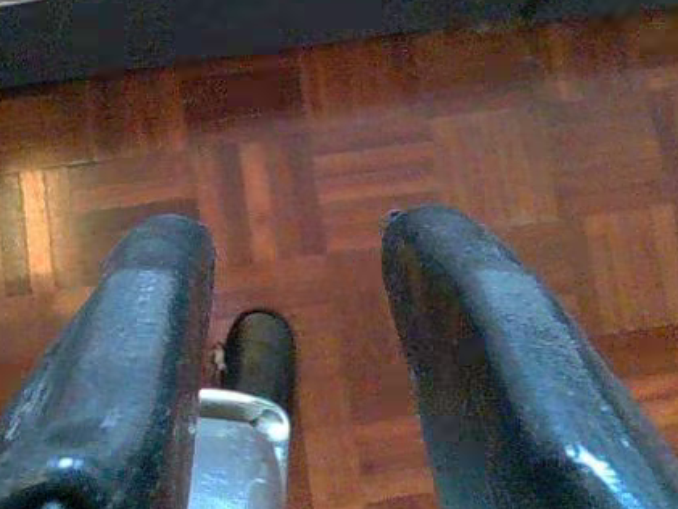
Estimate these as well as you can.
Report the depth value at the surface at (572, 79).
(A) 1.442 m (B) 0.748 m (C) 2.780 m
(B) 0.748 m
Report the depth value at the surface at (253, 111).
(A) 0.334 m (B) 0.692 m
(B) 0.692 m
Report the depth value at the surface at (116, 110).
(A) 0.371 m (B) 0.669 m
(B) 0.669 m
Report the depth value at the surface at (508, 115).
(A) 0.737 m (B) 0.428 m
(A) 0.737 m
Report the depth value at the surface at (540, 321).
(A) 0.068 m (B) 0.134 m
(A) 0.068 m
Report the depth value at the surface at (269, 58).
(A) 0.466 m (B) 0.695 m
(B) 0.695 m
